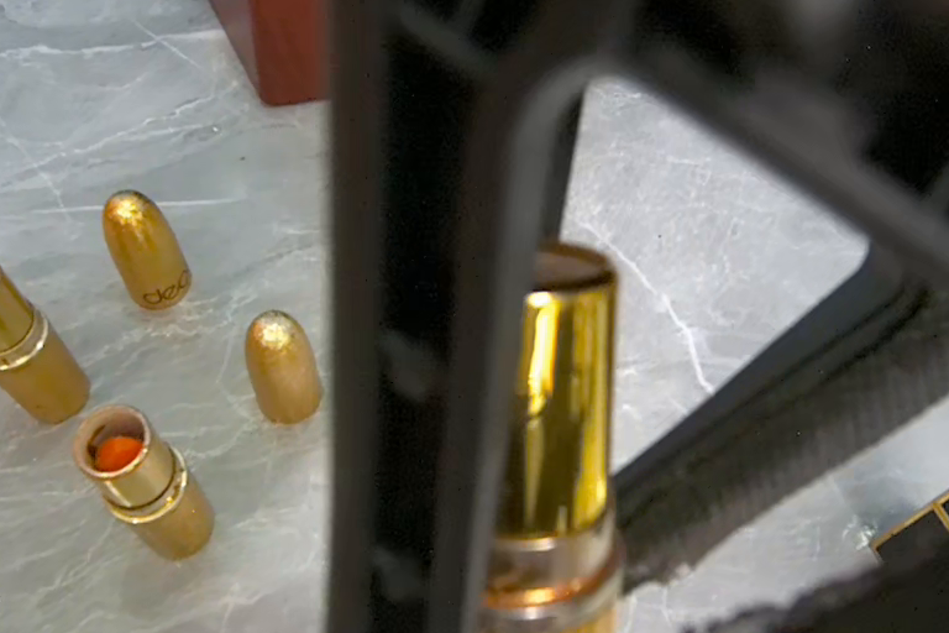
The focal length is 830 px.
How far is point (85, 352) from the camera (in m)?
0.255
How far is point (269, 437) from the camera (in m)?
0.247
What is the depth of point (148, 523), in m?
0.200
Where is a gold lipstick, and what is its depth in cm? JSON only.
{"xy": [14, 343], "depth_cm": 21.1}
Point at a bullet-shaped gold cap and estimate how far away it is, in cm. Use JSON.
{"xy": [137, 235], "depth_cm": 24.0}
